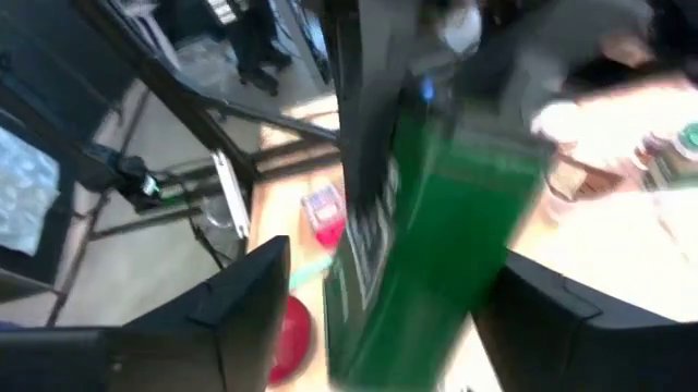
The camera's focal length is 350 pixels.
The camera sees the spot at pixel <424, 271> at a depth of 3 in.
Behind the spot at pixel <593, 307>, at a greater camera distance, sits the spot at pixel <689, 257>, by 13 in.
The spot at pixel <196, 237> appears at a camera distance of 55 in.
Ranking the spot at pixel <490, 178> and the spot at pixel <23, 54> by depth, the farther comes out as the spot at pixel <23, 54>.
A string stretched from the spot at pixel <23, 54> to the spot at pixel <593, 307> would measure 118 in.
